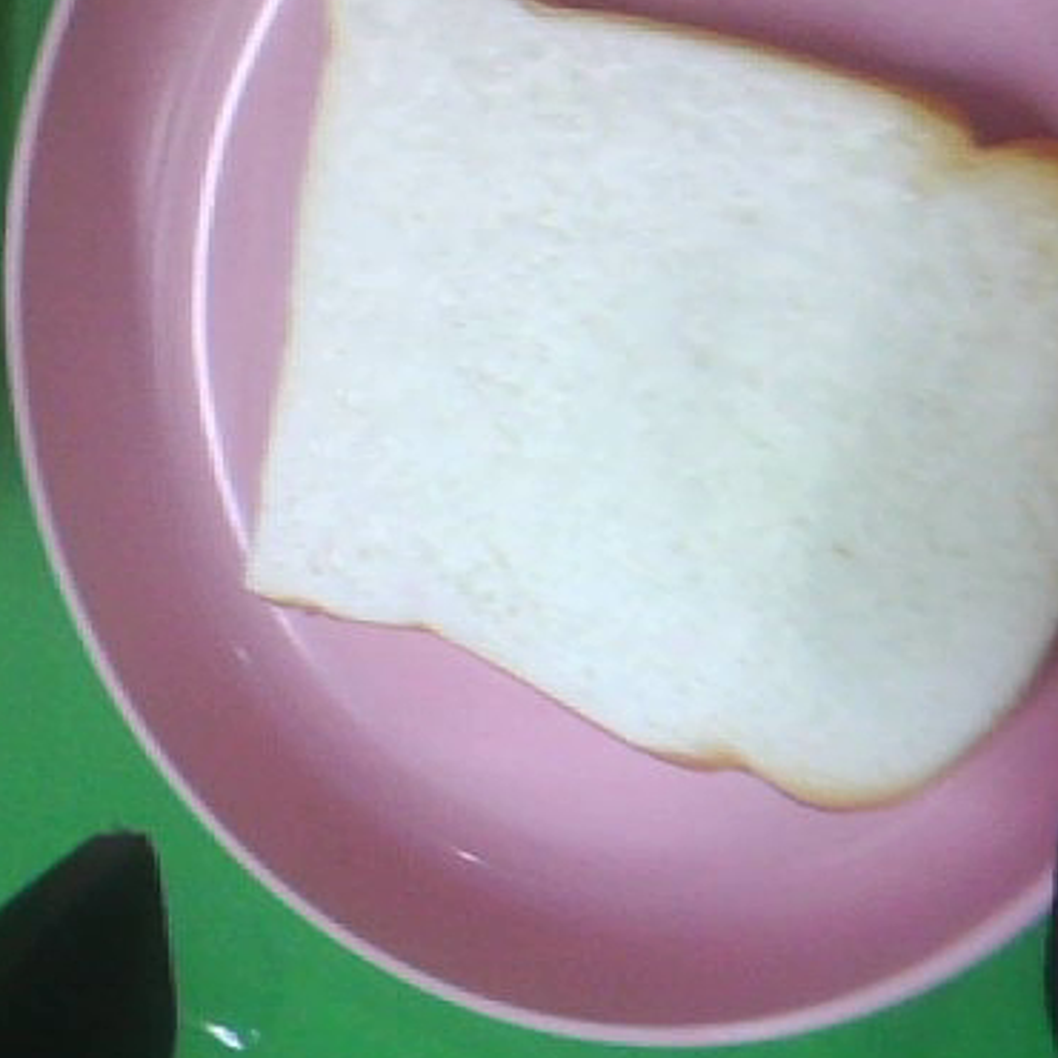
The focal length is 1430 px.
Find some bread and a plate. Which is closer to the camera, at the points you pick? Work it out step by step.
Bread: at (704, 393), depth ~ 19.6 cm
Plate: at (584, 887), depth ~ 24.3 cm
Compare the depths: 19.6 < 24.3
Closer to the camera: bread
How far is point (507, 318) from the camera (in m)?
0.209
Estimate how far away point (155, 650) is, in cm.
25.9
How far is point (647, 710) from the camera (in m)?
0.213
